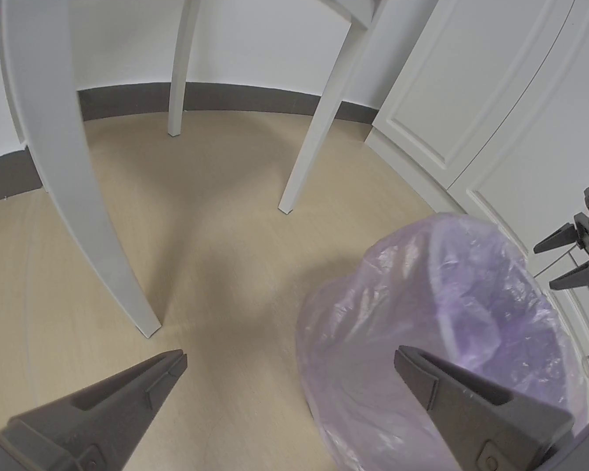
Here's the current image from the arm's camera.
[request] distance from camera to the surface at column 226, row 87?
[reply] That's 64.1 centimetres.
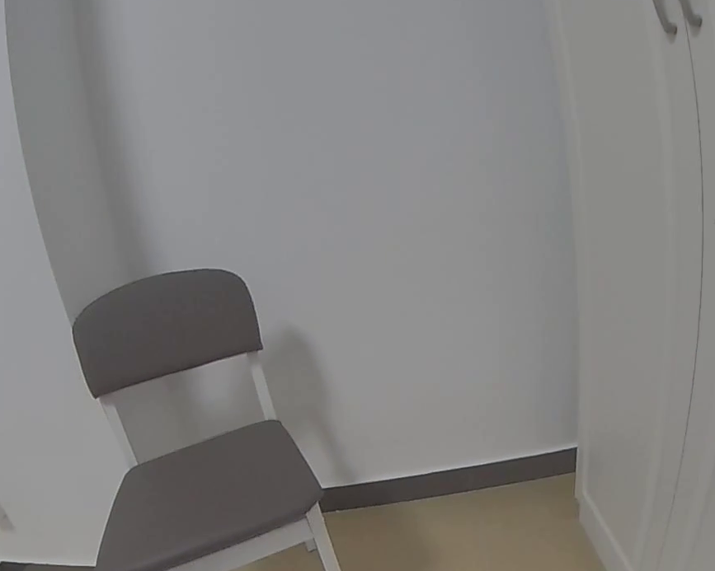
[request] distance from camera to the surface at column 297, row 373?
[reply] That's 111.4 centimetres.
